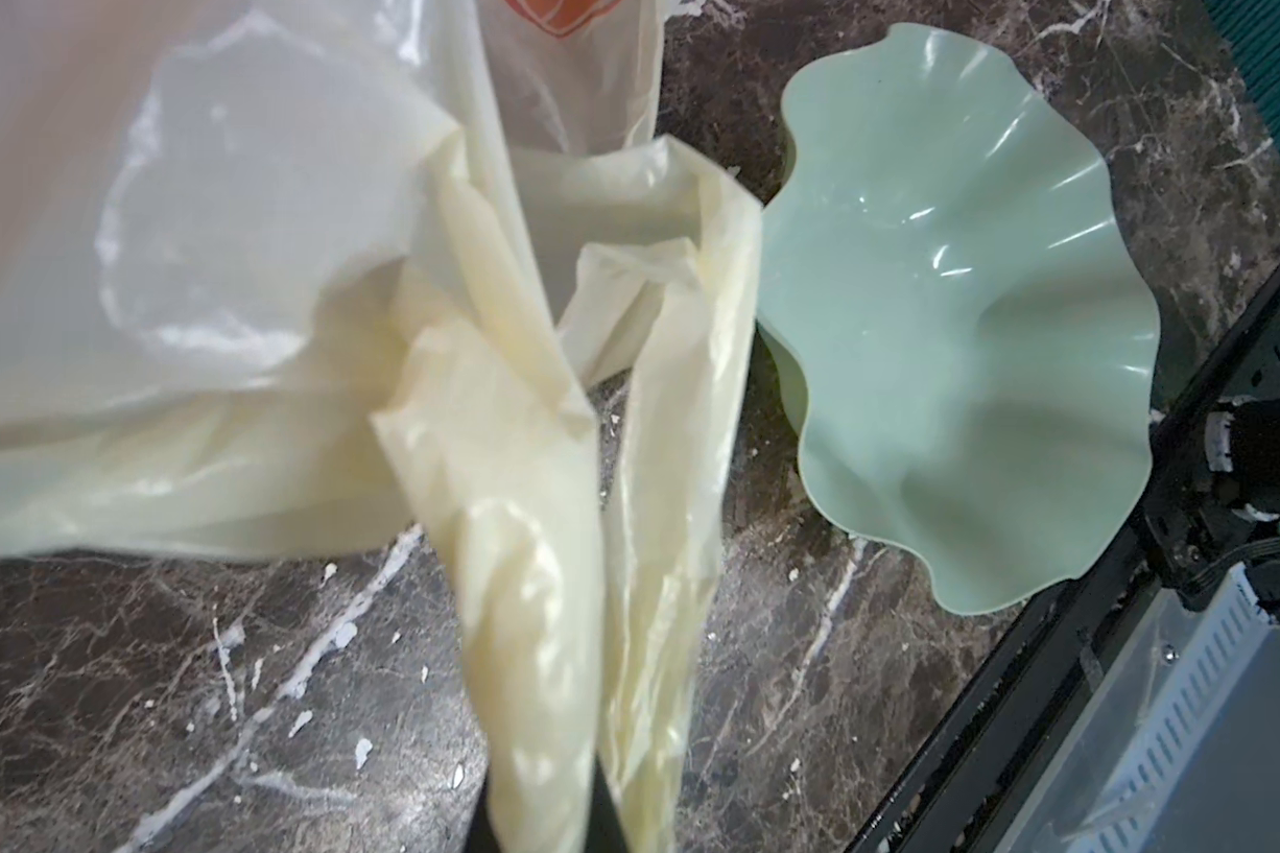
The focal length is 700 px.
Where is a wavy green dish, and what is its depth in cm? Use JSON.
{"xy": [955, 301], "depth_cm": 35.7}
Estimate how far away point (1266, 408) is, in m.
0.404
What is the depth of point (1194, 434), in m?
0.417
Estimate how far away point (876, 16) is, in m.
0.385
